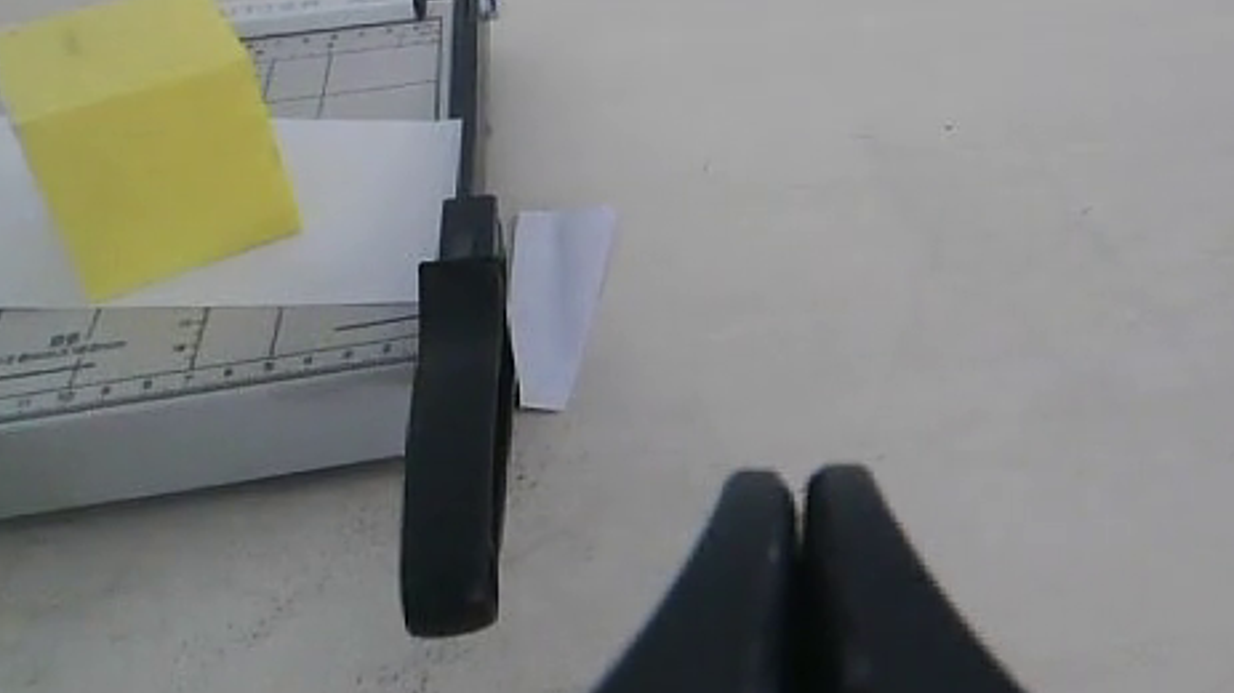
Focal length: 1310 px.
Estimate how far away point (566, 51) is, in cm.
55.8
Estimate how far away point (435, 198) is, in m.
0.406
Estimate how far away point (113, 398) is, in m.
0.340
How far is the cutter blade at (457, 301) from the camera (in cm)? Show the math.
True size ≈ 2.0 cm
Endpoints: (420, 299), (505, 305)
Size in the image = √((505 - 420)² + (305 - 299)²) = 85 px
Depth = focal length × true size / size in the image = 1310 × 2.0 / 85 = 30.8 cm
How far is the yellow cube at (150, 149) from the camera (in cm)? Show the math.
True size ≈ 8.1 cm
Endpoints: (101, 5), (191, 267)
Size in the image = √((191 - 101)² + (267 - 5)²) = 277 px
Depth = focal length × true size / size in the image = 1310 × 8.1 / 277 = 38.3 cm
